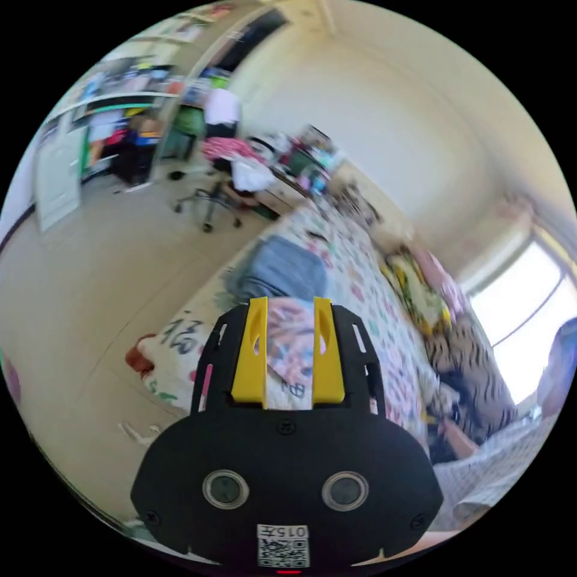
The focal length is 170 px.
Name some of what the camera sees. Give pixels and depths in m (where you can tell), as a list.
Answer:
- pink pants (288, 336)
- office chair (219, 180): 1.181 m
- blue-grey garment (282, 267): 0.463 m

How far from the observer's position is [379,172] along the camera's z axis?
1.652 meters

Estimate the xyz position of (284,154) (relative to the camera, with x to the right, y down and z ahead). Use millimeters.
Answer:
(-85, -1579, 1510)

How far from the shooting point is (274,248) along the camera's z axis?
496mm

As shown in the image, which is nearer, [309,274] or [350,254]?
[309,274]

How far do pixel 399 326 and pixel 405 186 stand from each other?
188.4 cm

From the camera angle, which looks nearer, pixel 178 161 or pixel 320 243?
pixel 320 243

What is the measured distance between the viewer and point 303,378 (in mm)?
420

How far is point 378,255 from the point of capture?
6.030 ft

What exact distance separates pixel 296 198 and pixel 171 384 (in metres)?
1.849

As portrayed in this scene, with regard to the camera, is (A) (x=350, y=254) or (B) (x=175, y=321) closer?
(B) (x=175, y=321)

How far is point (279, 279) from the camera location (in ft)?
1.406

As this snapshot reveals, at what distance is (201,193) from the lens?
1311 millimetres

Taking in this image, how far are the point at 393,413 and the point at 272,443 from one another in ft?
2.608

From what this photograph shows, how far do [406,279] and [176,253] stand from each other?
2.006 meters

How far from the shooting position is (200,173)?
5.579ft

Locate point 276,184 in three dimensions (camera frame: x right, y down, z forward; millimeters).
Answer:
(-166, -1189, 1588)

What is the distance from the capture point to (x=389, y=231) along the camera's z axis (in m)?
1.944
